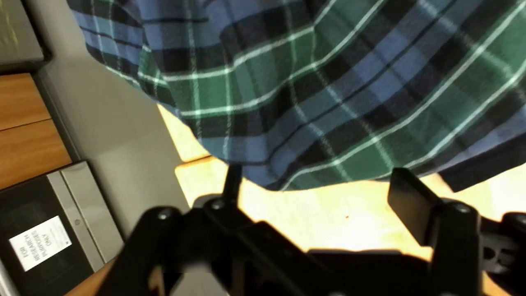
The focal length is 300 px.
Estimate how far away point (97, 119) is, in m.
2.167
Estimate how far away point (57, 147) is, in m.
2.229
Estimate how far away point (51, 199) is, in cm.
206.2
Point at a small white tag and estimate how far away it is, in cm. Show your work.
Pixel: (42, 241)
Edges: (33, 227), (48, 258)
Size in the image = sqrt((48 - 33)**2 + (258 - 227)**2) = 34 px
Real size ~ 22.2 cm
Depth = focal length * real size / size in the image = 300 * 22.2 / 34 = 195.9 cm
